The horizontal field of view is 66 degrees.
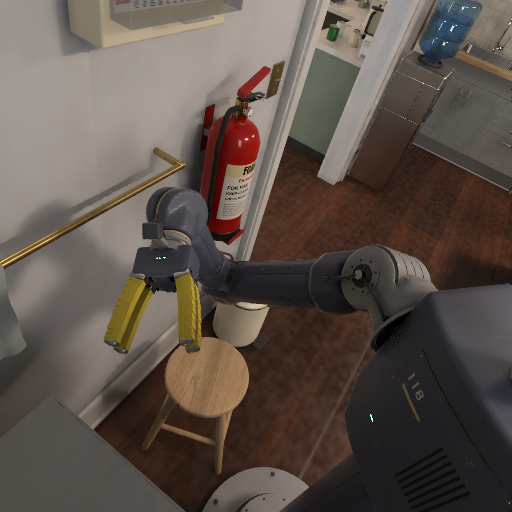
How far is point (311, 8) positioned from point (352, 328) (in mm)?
1589

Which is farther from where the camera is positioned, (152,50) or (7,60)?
(152,50)

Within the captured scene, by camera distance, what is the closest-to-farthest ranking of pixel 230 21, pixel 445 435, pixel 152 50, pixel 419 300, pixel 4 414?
pixel 445 435, pixel 419 300, pixel 152 50, pixel 230 21, pixel 4 414

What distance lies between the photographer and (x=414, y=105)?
2737 millimetres

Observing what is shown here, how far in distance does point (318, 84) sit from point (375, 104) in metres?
0.502

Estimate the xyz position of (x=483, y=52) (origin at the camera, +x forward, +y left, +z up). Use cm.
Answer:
(366.5, -213.7, 191.2)

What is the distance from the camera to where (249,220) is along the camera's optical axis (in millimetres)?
1848

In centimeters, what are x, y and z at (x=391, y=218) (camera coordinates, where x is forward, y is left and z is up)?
(304.1, -105.6, 29.2)

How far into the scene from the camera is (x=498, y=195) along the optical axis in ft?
12.135

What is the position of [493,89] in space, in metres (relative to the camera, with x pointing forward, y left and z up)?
(3.395, -2.067, 1.449)

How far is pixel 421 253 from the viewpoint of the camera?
2.823 metres

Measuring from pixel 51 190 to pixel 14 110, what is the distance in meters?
0.182

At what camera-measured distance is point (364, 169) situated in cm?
319.0

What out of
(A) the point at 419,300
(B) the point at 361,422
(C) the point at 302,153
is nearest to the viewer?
(A) the point at 419,300

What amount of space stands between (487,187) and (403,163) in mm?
859

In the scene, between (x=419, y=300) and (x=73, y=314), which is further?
(x=73, y=314)

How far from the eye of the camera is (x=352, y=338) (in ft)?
7.092

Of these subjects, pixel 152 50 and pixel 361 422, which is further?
pixel 152 50

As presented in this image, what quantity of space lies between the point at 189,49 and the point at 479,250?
2869mm

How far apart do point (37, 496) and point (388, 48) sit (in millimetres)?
2749

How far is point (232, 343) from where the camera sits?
1917mm

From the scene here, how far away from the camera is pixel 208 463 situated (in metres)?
1.572

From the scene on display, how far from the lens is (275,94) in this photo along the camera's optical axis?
1.373 m
